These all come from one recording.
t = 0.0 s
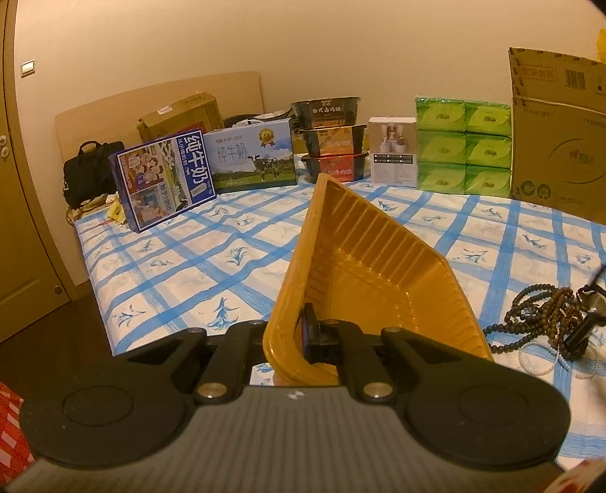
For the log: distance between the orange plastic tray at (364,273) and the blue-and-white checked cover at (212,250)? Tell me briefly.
~0.310 m
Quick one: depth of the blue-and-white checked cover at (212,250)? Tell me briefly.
Approximately 0.527 m.
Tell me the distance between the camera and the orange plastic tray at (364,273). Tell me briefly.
Maybe 0.336 m.
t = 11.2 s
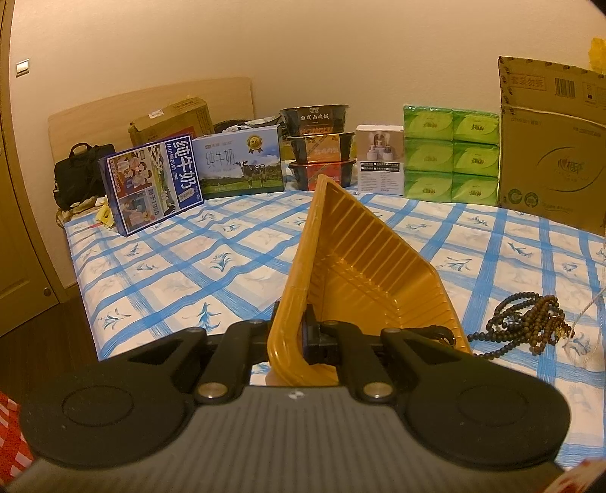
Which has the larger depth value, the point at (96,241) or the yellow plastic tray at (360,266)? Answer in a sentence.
The point at (96,241) is the more distant one.
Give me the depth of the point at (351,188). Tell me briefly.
Maybe 0.815 m.
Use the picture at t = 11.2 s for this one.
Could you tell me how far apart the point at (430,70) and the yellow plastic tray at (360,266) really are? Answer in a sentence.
I'd say 1.194 m.
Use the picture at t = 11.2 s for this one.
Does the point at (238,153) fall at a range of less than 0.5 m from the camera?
Nope
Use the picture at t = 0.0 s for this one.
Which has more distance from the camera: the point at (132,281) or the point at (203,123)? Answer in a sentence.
It would be the point at (203,123).
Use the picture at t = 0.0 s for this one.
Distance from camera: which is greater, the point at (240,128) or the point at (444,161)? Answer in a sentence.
The point at (240,128), it's more distant.
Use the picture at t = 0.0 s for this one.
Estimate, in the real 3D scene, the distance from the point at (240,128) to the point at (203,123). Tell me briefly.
Around 0.693 m.
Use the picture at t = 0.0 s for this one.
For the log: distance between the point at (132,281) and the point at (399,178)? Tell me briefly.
About 0.689 m apart.
